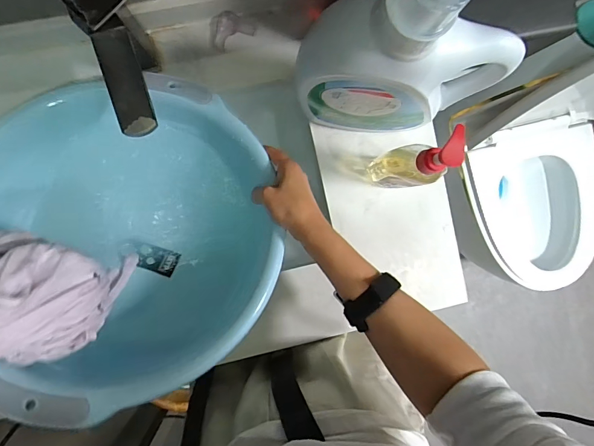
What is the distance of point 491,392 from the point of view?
0.296m

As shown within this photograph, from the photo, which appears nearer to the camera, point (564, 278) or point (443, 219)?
point (443, 219)

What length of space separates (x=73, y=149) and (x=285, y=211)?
30.1 centimetres

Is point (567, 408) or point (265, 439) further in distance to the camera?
point (567, 408)

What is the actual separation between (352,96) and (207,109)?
0.189 meters

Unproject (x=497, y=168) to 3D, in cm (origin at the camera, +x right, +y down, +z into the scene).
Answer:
(65.5, -17.8, 118.6)

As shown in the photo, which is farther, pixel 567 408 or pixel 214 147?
pixel 567 408

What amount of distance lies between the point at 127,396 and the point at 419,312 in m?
0.299

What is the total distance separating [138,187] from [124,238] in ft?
0.238

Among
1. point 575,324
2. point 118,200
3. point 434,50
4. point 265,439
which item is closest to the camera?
point 434,50

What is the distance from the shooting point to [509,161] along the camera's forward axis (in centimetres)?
115.6

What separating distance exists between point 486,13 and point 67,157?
0.681 meters

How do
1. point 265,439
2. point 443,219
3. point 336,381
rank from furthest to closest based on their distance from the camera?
point 443,219
point 336,381
point 265,439

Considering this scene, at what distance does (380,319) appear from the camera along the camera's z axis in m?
0.356

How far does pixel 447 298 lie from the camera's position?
1.866ft

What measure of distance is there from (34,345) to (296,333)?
1.050 feet

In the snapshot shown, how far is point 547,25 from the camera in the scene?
552mm

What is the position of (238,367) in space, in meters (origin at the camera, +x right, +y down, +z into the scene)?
(-0.100, 0.249, 0.631)

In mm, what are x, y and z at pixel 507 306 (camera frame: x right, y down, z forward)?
(901, 358, 1552)

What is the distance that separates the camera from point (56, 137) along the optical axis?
469 millimetres

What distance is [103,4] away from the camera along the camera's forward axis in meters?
0.317

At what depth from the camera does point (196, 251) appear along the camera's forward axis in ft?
1.746

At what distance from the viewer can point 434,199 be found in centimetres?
55.3
